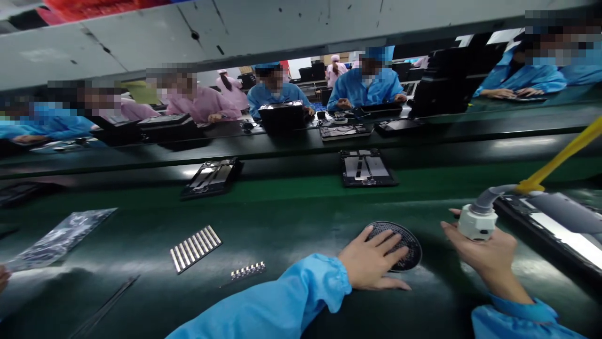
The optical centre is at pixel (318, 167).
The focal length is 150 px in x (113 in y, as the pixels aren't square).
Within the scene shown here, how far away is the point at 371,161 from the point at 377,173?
0.078 meters

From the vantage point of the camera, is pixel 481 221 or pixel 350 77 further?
pixel 350 77

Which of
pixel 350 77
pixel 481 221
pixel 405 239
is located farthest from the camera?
pixel 350 77

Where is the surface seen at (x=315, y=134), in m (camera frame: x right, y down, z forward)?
(-0.018, -0.280, 0.925)

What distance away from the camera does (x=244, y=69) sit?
4308mm

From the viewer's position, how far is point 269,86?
96.6 cm

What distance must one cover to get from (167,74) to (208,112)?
334mm

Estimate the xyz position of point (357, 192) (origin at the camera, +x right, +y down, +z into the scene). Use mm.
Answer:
(123, 98, 451)

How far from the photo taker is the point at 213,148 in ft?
3.024

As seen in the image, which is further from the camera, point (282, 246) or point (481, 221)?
point (282, 246)

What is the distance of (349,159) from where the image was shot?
555 millimetres

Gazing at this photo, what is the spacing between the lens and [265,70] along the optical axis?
82.7cm

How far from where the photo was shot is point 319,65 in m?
3.172

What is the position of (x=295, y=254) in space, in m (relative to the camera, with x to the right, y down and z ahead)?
(-0.051, 0.255, 0.326)

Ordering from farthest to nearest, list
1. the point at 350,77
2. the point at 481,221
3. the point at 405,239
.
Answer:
the point at 350,77 > the point at 405,239 > the point at 481,221

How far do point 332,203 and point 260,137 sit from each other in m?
0.886

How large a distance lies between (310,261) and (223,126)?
1.532 meters

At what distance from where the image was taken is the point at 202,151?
0.863 meters

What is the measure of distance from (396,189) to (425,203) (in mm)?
83

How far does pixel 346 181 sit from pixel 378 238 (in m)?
0.214

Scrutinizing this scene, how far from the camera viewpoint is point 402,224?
0.355m

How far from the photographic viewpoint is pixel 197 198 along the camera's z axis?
1.613 ft
